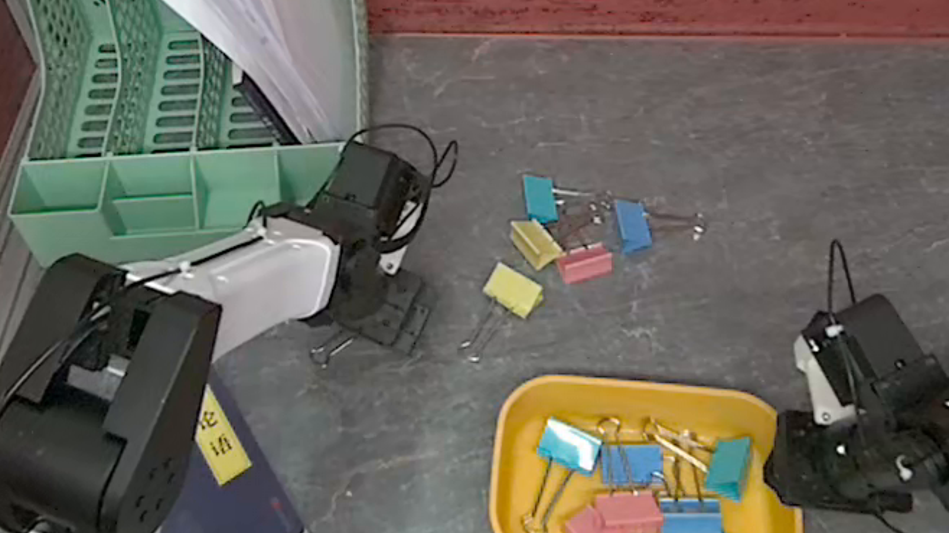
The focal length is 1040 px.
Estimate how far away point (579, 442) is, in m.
0.900
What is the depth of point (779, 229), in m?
1.071
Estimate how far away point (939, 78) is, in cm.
120.8
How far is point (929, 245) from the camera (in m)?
1.062
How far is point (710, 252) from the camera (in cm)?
105.3
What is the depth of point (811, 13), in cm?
124.6
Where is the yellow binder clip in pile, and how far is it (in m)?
(530, 239), 1.034 m
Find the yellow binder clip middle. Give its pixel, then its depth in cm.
(509, 290), 100.5 cm
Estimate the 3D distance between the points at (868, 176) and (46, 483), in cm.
87.9
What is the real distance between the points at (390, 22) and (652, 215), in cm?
40.5
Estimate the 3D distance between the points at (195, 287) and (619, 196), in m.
0.603
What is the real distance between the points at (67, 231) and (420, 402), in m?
0.375
